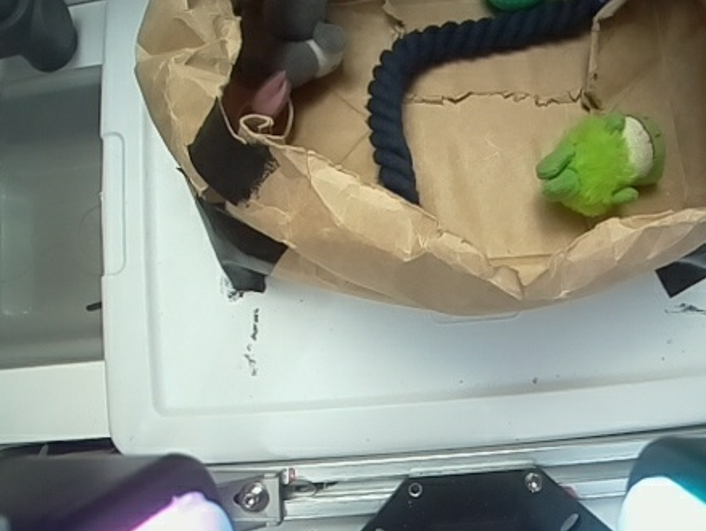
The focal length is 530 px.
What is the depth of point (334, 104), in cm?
30.1
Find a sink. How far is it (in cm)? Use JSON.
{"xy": [2, 226], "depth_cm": 33.1}
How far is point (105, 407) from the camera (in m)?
0.293
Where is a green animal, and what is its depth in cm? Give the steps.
Position in the image: (603, 165)
Edges: (563, 206), (646, 122)
Size in the image = √((646 - 563)² + (206 - 122)²) = 118 px
Actual size ≈ 5.9 cm
Distance from the camera = focal length · actual size / size in the image = 530 · 5.9 / 118 = 26.5 cm
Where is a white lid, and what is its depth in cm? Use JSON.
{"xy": [482, 363], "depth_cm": 28.3}
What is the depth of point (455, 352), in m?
0.285
